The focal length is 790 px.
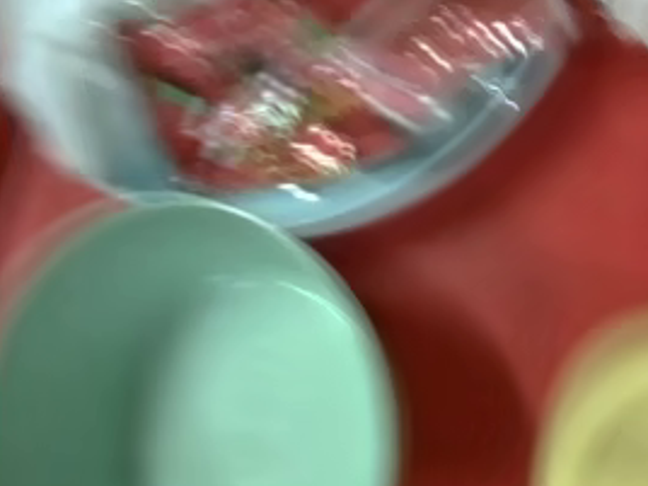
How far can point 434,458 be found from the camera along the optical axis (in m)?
0.221

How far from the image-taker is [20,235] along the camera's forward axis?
29.4 cm

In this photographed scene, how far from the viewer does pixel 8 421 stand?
0.225 m

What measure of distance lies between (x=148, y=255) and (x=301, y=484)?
0.080m

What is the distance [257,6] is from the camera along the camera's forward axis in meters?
0.222

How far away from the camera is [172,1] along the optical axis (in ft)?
0.754

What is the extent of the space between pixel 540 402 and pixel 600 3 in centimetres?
10.6

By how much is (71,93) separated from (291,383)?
104 mm

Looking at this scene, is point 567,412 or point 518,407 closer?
point 567,412

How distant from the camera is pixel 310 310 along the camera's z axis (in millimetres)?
237

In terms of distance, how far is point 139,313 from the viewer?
236mm

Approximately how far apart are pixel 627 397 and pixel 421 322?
0.106m

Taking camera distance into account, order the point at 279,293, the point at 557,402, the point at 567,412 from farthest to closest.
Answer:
the point at 279,293, the point at 557,402, the point at 567,412

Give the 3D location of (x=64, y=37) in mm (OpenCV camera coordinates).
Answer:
(-71, -57, 240)

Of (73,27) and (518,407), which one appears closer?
(518,407)

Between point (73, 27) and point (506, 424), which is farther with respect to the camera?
point (73, 27)

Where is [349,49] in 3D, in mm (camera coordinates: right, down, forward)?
(8, -53, 221)

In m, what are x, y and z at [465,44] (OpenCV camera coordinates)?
(0.038, -0.051, 0.205)

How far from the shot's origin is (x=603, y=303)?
207mm

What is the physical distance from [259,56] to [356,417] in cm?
10.6

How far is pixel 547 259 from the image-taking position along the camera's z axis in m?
0.216

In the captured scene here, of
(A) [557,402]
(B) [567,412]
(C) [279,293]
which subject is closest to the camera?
(B) [567,412]

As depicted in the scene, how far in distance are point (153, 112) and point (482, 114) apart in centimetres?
9.9
